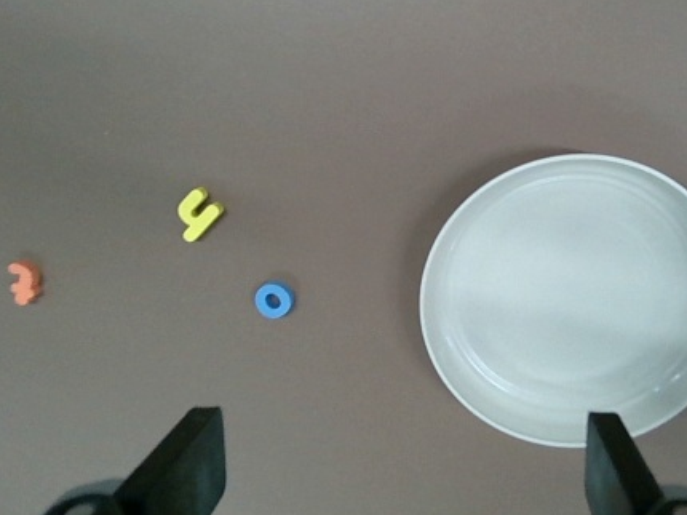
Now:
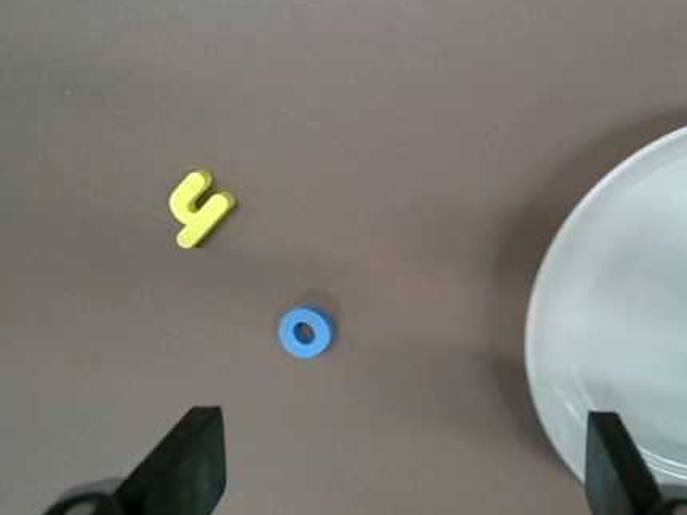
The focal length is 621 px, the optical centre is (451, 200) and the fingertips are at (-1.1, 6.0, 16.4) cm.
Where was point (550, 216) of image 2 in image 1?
[438, 221]
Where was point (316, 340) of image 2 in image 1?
[281, 306]
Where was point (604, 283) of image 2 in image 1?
[476, 268]
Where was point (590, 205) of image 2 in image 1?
[459, 216]
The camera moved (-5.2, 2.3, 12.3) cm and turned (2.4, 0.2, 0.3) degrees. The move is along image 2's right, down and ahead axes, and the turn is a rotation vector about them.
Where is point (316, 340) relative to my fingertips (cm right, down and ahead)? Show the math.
Same point in image 1: (281, 306)
Lens distortion: small
With the camera's turn undone = (281, 306) rotated by (-2.4, -0.2, -0.3) degrees = (278, 334)
Shift in x = 278 − 316 = -38 px
Pixels from centre = 278 − 451 = -173 px
Depth = (focal length × move right − pixels from centre × move ahead) / shift = (621 × (-5.2) − (-173) × 12.3) / (-38) = (-3229.2 − (-2127.9)) / (-38) = -1101.3 / (-38) = 29.0 cm
Right of the camera = (x − centre x) × depth / focal length = (316 − 451) × 29.0 / 621 = -6.3 cm
Down from the camera = (y − centre y) × depth / focal length = (340 − 200) × 29.0 / 621 = 6.5 cm
Offset = (right, down, depth) − fingertips = (-6.3, 6.5, 29.0) − (-1.1, 6.0, 16.4) = (-5.2, 0.5, 12.6) cm
Between the fingers? no
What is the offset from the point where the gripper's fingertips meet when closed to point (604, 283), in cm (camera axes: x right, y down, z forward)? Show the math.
Same point in image 1: (476, 268)
Lens distortion: small
With the camera's turn undone = (476, 268) rotated by (-2.4, -0.2, -0.3) degrees = (474, 294)
Shift in x = 474 − 604 = -130 px
Pixels from centre = 474 − 451 = 23 px
Depth = (focal length × move right − pixels from centre × move ahead) / shift = (621 × (-5.2) − 23 × 12.3) / (-130) = (-3229.2 − 282.9) / (-130) = -3512.1 / (-130) = 27.0 cm
Right of the camera = (x − centre x) × depth / focal length = (604 − 451) × 27.0 / 621 = 6.7 cm
Down from the camera = (y − centre y) × depth / focal length = (283 − 200) × 27.0 / 621 = 3.6 cm
Offset = (right, down, depth) − fingertips = (6.7, 3.6, 27.0) − (-1.1, 6.0, 16.4) = (7.8, -2.4, 10.6) cm
Between the fingers? no
